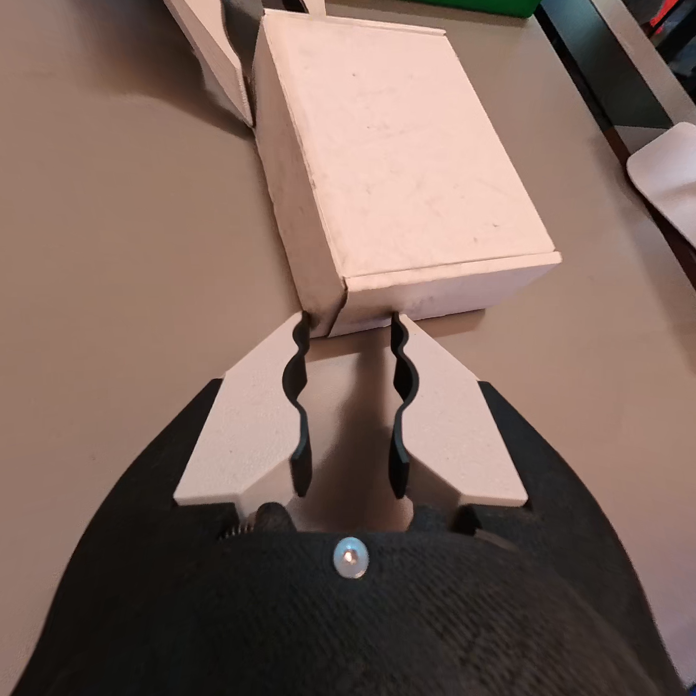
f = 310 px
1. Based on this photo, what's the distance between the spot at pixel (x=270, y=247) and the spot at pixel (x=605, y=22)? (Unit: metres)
0.515 metres
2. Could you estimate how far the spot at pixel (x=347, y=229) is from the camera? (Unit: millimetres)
118 millimetres
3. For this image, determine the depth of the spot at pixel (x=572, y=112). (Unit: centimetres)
27.9 centimetres
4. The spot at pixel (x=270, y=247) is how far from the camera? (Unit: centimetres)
16.8 centimetres
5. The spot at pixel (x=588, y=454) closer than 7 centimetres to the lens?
no
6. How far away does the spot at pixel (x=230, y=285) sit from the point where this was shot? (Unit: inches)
6.2 inches
